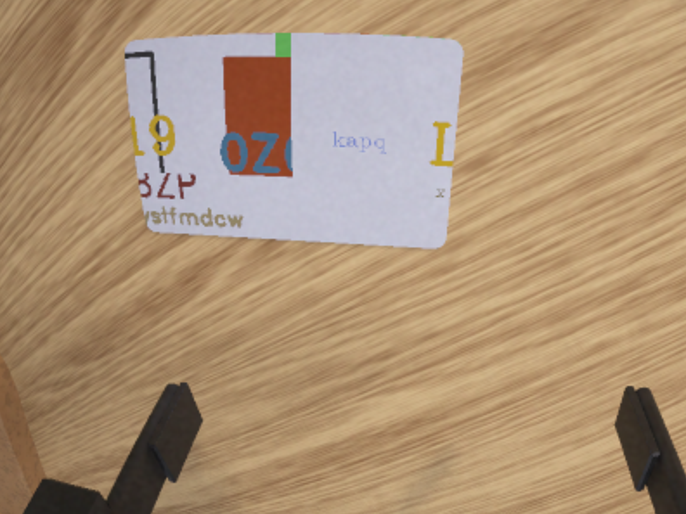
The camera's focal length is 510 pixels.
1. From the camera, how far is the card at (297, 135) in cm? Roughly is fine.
Depth: 12 centimetres.
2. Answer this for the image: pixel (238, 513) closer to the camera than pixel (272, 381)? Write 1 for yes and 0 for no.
0
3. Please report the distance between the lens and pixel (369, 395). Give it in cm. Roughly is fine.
16 centimetres from the camera.
